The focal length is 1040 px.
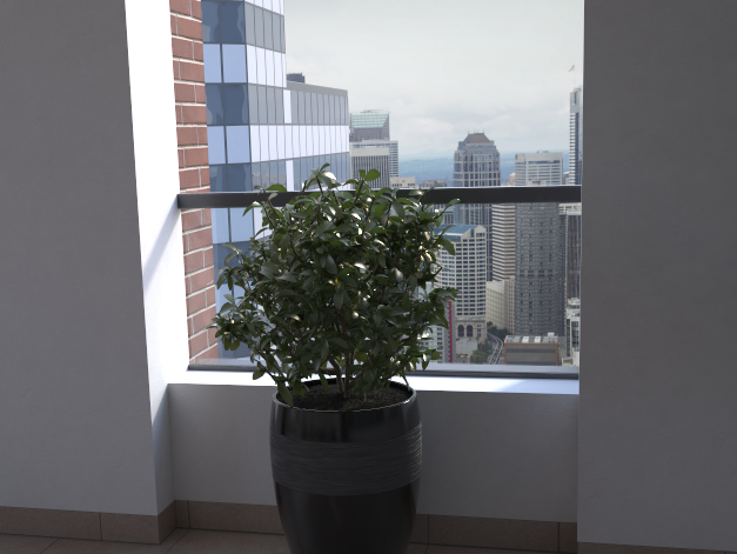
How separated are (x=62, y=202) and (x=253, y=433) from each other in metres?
0.94

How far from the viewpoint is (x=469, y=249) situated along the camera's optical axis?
3.31 metres

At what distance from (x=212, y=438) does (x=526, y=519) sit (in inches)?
40.5

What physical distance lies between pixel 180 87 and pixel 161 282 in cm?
67

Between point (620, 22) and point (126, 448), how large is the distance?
6.31 ft

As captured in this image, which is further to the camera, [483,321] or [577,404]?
[483,321]

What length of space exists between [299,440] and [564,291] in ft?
3.27

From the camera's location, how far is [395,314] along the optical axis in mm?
2653

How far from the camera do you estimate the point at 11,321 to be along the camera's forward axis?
327 centimetres

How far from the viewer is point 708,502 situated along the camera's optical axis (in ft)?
9.61

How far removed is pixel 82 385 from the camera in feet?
10.7

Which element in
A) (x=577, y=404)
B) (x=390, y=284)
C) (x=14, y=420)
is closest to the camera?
(x=390, y=284)

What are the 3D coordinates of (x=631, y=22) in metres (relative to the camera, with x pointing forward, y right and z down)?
(2.80, 0.68, -0.66)

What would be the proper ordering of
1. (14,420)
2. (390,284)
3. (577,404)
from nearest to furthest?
(390,284) < (577,404) < (14,420)

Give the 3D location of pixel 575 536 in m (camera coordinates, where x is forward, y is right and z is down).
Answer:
(3.17, 0.63, 0.79)

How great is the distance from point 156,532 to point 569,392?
1.37 meters

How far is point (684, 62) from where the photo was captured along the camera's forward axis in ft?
9.14

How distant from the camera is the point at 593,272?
114 inches

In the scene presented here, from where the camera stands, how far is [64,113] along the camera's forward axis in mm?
3141

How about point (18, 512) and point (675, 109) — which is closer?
point (675, 109)

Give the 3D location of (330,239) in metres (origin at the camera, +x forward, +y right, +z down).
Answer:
(2.56, -0.09, -0.09)

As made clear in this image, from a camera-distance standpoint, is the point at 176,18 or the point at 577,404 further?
the point at 176,18

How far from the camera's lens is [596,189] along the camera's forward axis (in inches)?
113
